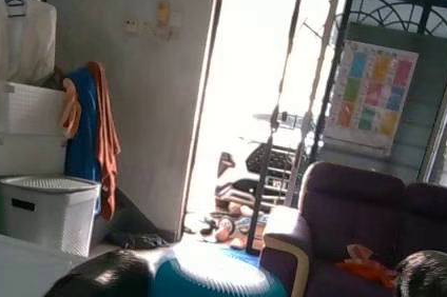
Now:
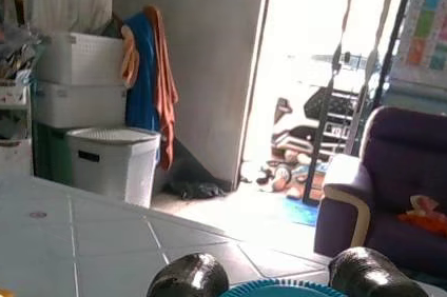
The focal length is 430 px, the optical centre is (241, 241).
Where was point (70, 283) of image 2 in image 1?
out of view
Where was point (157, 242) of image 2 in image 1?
hidden
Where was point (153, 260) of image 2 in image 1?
out of view
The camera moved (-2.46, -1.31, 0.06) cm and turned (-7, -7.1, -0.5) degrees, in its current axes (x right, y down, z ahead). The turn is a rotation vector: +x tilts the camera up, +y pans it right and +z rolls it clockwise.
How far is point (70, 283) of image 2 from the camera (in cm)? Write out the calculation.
Same point in image 1: out of view, so can't triangulate
Depth ≈ 44.5 cm
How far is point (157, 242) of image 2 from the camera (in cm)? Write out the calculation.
Same point in image 1: hidden, so can't triangulate
Depth ≈ 57.1 cm
